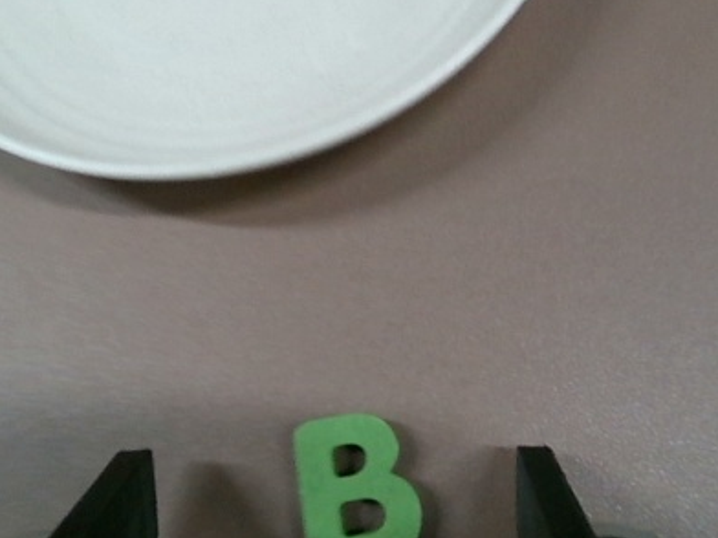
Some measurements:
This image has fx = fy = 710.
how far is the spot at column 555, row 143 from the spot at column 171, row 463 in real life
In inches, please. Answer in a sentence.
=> Measured point to point, the spot at column 171, row 463 and the spot at column 555, row 143 are 4.8 inches apart.
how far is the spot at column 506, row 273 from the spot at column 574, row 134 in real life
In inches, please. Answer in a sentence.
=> Measured point to point, the spot at column 574, row 134 and the spot at column 506, row 273 are 1.6 inches apart.
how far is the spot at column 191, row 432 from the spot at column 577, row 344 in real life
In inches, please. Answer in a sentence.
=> Measured point to point, the spot at column 577, row 344 and the spot at column 191, row 432 are 3.7 inches apart.
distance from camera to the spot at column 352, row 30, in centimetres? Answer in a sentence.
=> From the lens, the spot at column 352, row 30 is about 18.8 centimetres away.
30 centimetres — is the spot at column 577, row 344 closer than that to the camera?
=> yes
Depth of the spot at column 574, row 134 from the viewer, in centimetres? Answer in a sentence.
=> Measured from the camera, the spot at column 574, row 134 is 17.8 centimetres away.
